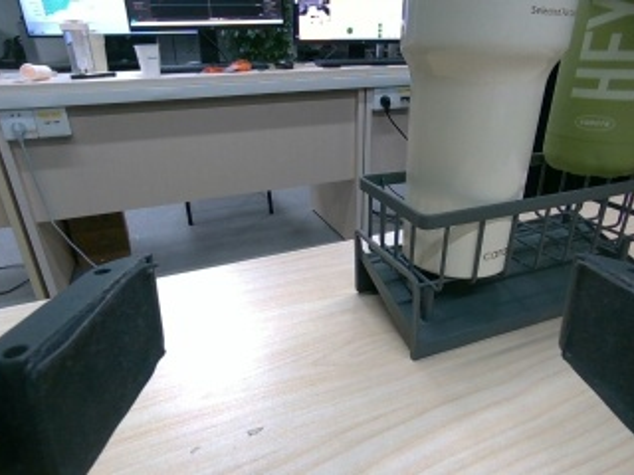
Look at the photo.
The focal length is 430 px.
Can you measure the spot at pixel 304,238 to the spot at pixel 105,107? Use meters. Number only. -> 0.99
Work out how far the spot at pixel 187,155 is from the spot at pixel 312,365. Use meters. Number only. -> 1.29
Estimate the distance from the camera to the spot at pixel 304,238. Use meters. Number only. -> 2.00
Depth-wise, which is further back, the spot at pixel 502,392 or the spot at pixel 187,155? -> spot at pixel 187,155
